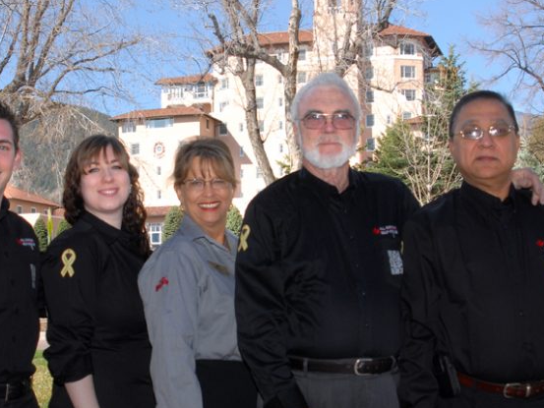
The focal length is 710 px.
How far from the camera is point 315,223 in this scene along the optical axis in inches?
128

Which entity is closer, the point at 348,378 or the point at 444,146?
the point at 348,378

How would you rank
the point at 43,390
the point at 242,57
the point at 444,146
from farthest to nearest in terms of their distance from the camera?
1. the point at 444,146
2. the point at 242,57
3. the point at 43,390

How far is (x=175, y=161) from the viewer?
12.0ft

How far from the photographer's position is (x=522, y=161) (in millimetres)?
31577

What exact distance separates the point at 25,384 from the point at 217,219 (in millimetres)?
1190

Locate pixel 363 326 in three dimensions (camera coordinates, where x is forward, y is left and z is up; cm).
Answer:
(306, -40, -54)

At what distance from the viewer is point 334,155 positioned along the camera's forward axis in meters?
3.37

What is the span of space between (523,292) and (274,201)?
1.18 metres

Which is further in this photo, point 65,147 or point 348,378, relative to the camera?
point 65,147

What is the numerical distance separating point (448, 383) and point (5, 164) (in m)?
2.26

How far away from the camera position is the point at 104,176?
3.47 m

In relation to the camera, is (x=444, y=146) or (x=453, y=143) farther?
(x=444, y=146)

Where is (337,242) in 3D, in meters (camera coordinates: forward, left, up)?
(3.21, -0.30, -0.18)

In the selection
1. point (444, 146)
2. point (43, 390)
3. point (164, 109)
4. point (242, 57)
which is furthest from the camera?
point (164, 109)

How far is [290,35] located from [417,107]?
148 feet

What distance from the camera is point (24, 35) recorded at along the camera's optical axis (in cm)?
2056

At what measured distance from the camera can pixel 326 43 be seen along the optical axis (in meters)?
24.7

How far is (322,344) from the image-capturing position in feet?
10.0

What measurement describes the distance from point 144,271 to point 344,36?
20.8m

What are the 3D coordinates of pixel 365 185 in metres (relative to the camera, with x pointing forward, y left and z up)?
(3.48, -0.46, 0.09)

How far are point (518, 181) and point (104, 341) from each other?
6.90 ft

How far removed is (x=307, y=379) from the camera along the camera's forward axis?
3.07m
